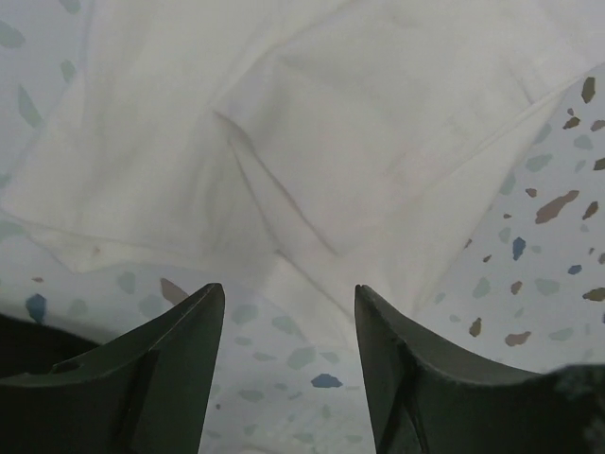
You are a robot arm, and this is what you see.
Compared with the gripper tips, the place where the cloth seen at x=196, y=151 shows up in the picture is higher.
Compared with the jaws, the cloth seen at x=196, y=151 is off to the left.
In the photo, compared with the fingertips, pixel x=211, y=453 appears lower.
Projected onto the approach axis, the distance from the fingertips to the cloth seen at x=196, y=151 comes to 7.7 cm.
